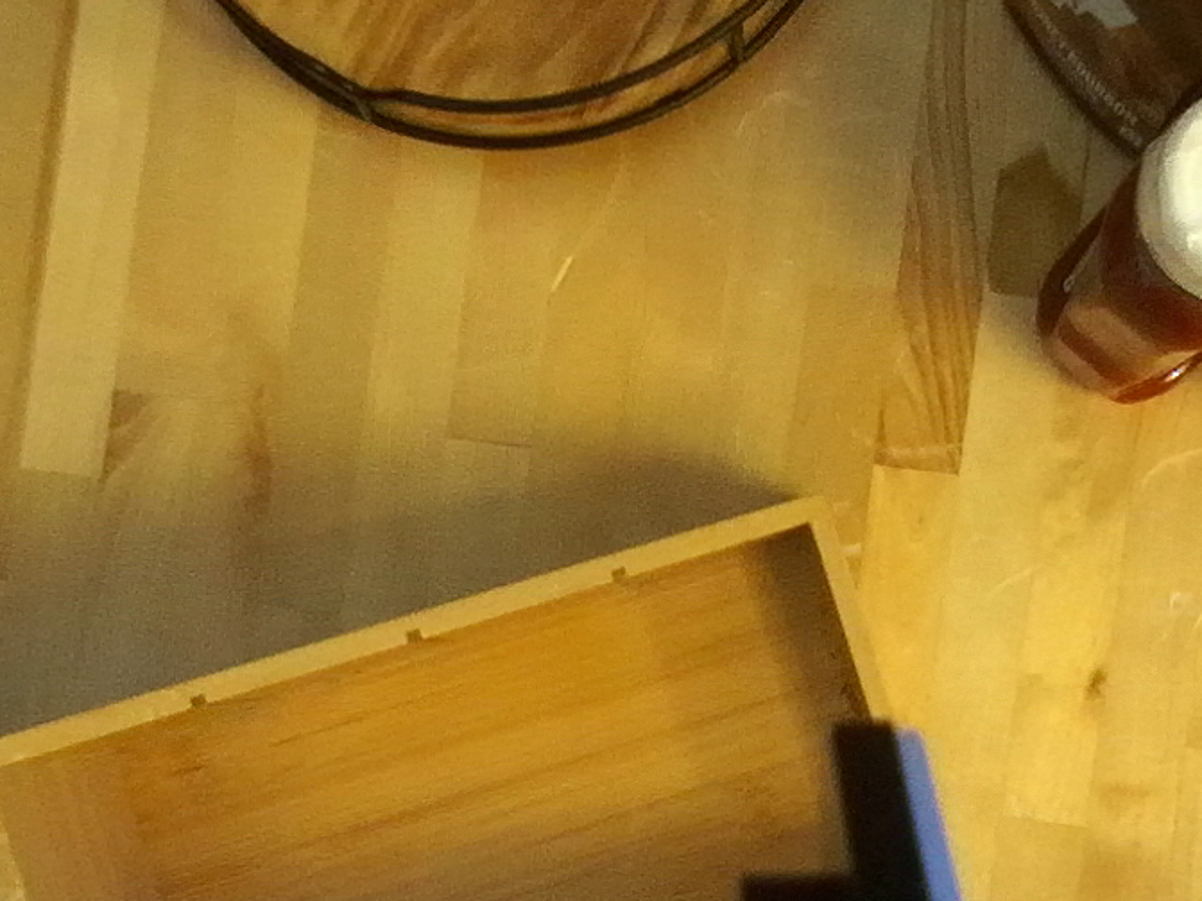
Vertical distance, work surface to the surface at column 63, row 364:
0 cm
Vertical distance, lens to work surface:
62 cm
